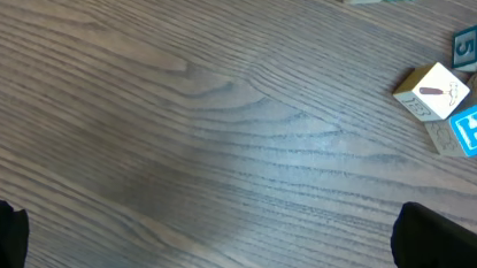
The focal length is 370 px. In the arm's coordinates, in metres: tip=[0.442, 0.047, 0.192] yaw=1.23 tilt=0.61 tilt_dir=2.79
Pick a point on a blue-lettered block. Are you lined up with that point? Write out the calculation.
Blue-lettered block: at (466, 135)
Spot straight below the gripper: (192, 174)
Gap right in the picture: about 0.194 m
Gap up in the picture: about 0.031 m
Picture right, in the arm's axes = (cos(yaw), sin(yaw)) = (cos(1.23), sin(1.23)) = (0.334, 0.942)
Picture up, in the arm's axes = (-sin(yaw), cos(yaw)) = (-0.942, 0.334)
Move = gap right * picture right + gap up * picture up = 0.194 * (0.334, 0.942) + 0.031 * (-0.942, 0.334) = (0.036, 0.193) m
New position = tip + move = (0.442, 0.047) + (0.036, 0.193) = (0.478, 0.240) m
Length of the move = sqrt(0.036^2 + 0.193^2) = 0.196 m
Lined up (within 0.02 m)? 0.196 >= 0.02, so no
